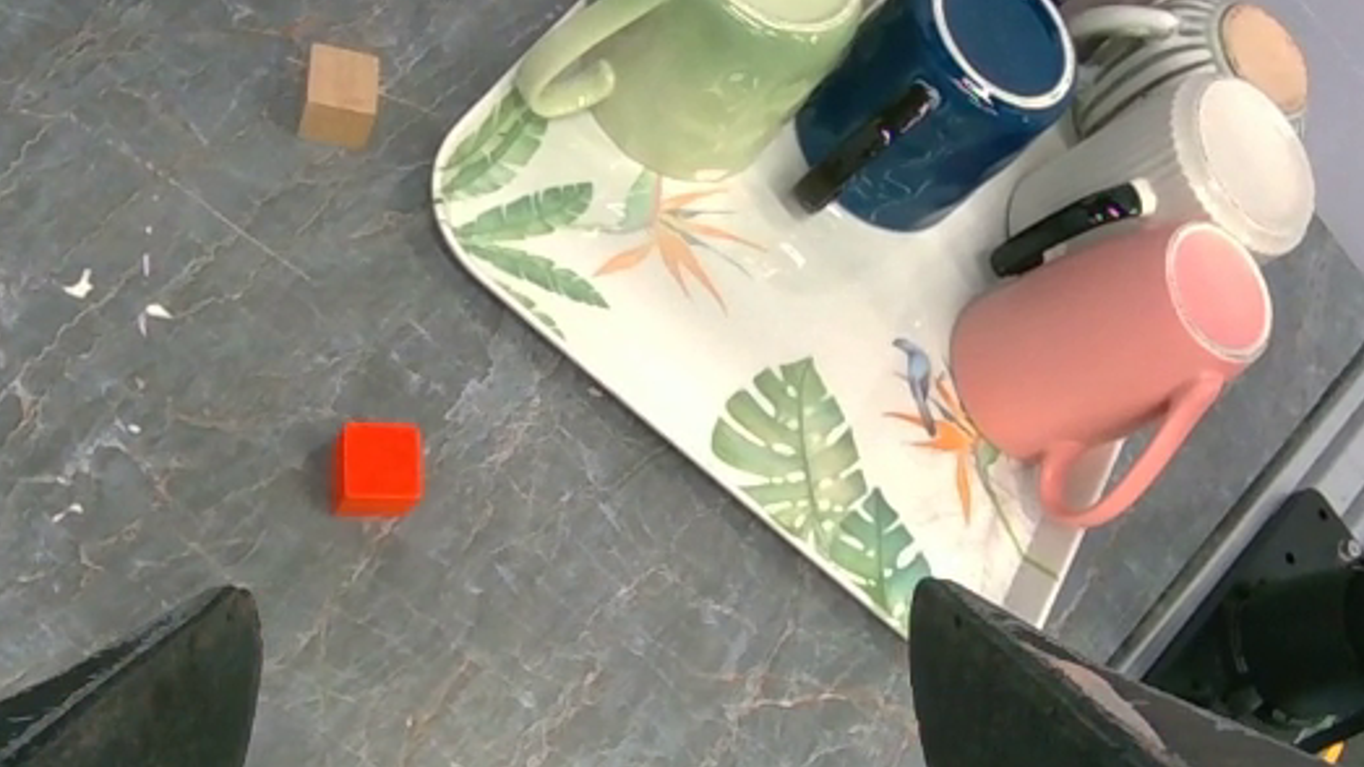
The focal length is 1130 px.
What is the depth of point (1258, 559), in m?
0.534
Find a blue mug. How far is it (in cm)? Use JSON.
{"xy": [940, 97], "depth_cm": 43.3}
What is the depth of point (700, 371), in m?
0.448
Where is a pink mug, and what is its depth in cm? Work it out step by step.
Pixel: (1109, 340)
Edges: (1002, 447), (1238, 246)
Size in pixels = √((1238 - 1002)² + (447 - 246)²) = 310 px
Physical size ≈ 11.8 cm
Distance = focal length · physical size / size in pixels = 1130 · 11.8 / 310 = 43.0 cm
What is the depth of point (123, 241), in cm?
38.1
